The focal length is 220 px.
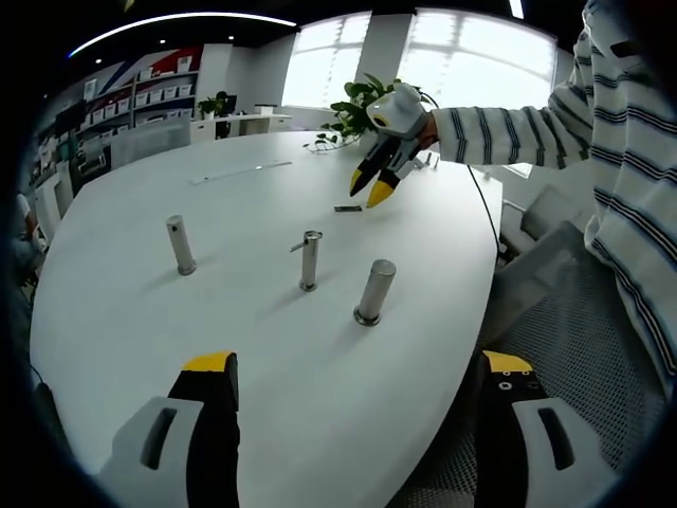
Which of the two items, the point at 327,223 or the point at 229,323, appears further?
the point at 327,223

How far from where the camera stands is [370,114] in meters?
0.285

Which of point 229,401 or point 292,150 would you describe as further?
point 292,150

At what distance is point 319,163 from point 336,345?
0.572 m

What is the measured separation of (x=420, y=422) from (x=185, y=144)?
1.200m

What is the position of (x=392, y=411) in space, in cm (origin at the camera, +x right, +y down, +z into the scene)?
(3.0, 11.7, 14.1)

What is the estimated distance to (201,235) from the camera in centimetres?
25.8

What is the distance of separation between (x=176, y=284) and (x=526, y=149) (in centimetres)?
51.0

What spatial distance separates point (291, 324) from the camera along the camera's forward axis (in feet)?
0.620

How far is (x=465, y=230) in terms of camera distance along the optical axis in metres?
0.441

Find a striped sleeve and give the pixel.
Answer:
[529, 133]

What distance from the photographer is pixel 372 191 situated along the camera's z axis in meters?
0.337

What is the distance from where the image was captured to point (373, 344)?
0.621 ft

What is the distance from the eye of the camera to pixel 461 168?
51.61 inches

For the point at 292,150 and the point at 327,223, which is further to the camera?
the point at 292,150

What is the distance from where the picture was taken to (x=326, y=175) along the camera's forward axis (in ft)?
1.757

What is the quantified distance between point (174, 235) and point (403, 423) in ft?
0.878

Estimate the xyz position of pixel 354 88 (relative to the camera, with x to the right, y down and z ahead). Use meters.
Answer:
(0.004, -0.677, 0.703)
